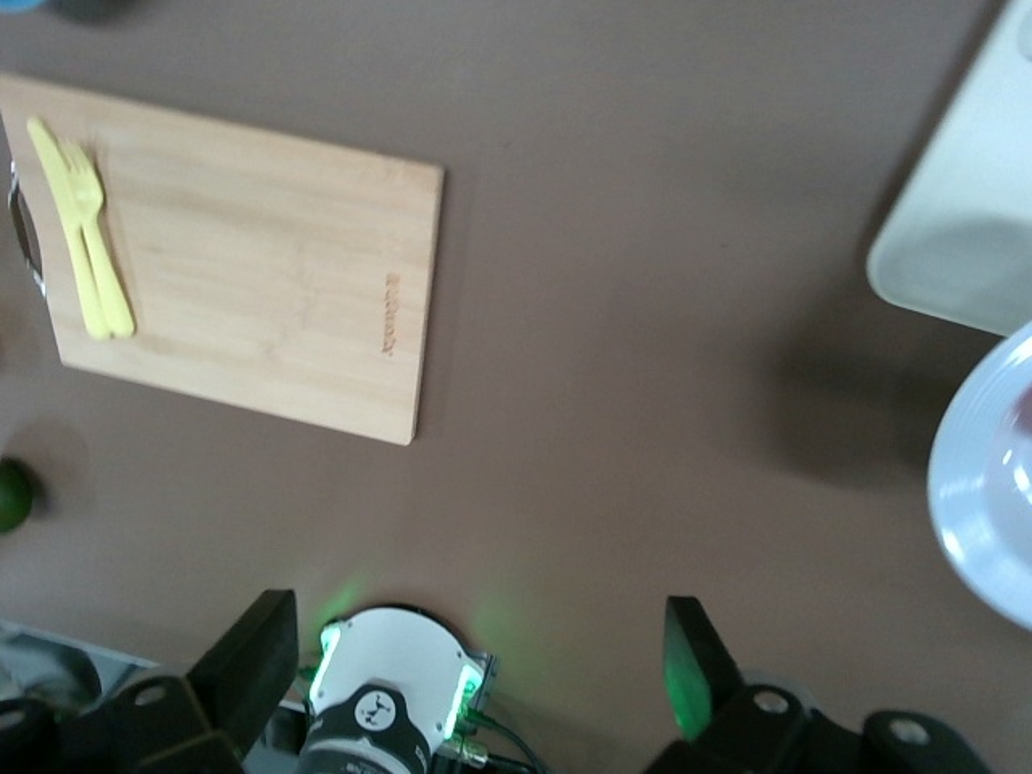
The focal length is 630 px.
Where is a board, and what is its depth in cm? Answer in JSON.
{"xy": [258, 258], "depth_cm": 48.3}
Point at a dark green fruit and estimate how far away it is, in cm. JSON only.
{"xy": [15, 491], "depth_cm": 64.3}
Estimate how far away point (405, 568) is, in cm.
64.7
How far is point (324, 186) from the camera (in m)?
0.447
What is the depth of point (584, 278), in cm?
46.8
